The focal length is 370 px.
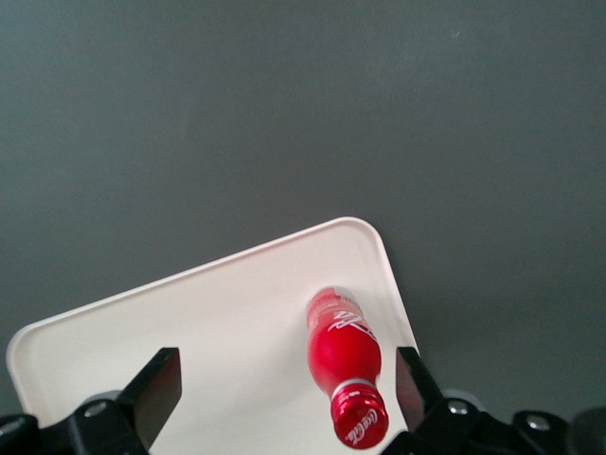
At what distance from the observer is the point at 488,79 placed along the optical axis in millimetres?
353

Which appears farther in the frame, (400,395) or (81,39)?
(81,39)

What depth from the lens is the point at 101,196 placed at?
0.35m

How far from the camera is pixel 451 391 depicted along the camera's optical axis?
376mm

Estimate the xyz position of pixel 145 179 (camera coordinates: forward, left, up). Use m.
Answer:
(0.350, 0.156, 0.047)

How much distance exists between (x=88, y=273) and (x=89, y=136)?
13.3 centimetres

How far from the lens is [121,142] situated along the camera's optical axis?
347 mm

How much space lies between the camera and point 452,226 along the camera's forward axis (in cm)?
36.3

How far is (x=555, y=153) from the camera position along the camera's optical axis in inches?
14.21

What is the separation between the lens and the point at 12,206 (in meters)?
0.35

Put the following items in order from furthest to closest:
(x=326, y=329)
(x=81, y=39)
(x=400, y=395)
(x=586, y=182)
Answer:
(x=586, y=182), (x=81, y=39), (x=326, y=329), (x=400, y=395)

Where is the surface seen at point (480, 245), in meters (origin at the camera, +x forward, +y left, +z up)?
(0.366, -0.174, -0.018)

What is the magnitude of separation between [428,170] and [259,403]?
28.9 cm

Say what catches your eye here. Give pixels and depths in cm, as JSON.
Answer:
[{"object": "tray", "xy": [207, 323], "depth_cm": 36.2}]

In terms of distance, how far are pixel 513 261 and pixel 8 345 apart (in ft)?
1.68

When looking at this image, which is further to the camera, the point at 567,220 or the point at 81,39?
the point at 567,220

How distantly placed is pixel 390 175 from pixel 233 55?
7.45 inches

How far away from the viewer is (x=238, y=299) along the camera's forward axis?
0.36 meters
